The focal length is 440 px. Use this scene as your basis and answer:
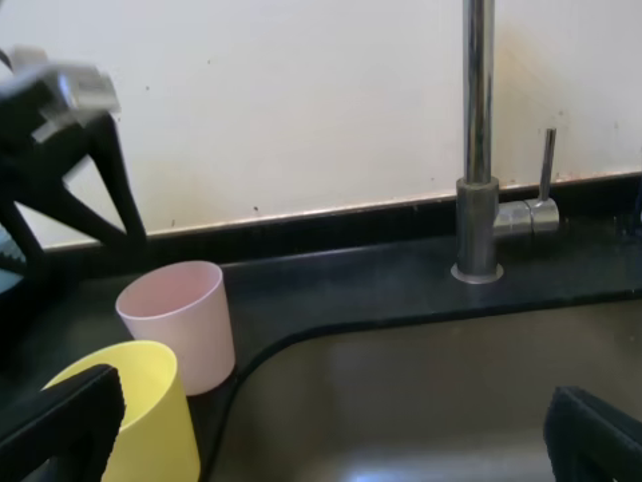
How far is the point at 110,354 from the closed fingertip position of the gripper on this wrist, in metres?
0.225

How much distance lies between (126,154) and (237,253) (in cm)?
16.7

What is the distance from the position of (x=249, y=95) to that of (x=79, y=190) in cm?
23.2

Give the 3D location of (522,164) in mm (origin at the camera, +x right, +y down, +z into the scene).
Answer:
(227, -86, 486)

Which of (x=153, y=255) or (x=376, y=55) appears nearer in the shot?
(x=376, y=55)

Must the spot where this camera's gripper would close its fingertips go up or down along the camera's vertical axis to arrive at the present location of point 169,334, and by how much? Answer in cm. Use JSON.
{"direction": "down", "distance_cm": 2.9}

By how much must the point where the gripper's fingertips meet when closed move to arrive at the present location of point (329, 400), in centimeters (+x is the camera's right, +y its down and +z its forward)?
(0.5, 11.1, 30.3)

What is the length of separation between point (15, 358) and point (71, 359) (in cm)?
6.4

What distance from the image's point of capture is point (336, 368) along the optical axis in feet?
1.322

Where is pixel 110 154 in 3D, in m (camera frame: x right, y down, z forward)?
(-0.116, -0.048, 0.244)

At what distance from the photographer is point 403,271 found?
46.1cm

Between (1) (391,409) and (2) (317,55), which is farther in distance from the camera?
(2) (317,55)

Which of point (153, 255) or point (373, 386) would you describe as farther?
point (153, 255)

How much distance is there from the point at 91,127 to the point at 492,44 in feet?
0.973

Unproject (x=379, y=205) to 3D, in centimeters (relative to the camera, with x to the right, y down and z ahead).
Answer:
(6.7, -4.1, 50.3)

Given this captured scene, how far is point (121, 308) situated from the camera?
319 mm

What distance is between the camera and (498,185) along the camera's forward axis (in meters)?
0.385

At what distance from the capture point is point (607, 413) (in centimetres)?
7.9

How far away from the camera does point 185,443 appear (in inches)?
9.67

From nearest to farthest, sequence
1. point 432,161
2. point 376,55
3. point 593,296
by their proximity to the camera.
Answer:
point 593,296 → point 376,55 → point 432,161

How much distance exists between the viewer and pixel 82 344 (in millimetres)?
440

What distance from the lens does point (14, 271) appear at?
11.43 inches

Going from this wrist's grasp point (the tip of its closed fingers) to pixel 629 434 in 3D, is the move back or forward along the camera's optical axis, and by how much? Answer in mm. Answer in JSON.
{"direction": "back", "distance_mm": 25}

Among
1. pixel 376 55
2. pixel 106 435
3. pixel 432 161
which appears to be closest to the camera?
pixel 106 435

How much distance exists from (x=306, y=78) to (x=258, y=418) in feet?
1.093

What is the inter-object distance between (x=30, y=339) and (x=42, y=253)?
0.201 meters

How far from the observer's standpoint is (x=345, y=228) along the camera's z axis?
50.9 cm
